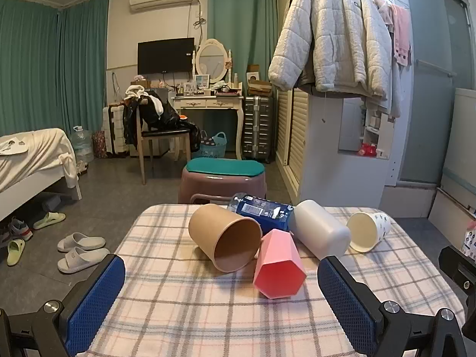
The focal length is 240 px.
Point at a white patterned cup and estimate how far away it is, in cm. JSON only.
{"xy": [369, 230], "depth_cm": 34.0}
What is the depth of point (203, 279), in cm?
32.1
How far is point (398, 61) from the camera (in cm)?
88.9
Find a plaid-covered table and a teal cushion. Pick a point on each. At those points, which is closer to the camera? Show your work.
Plaid-covered table: at (191, 318), depth ≈ 25.6 cm
Teal cushion: at (224, 167), depth ≈ 90.8 cm
Comparison: 25.6 < 90.8
Answer: plaid-covered table
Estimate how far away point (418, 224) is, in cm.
129.8
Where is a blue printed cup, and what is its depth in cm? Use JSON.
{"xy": [262, 211], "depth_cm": 38.5}
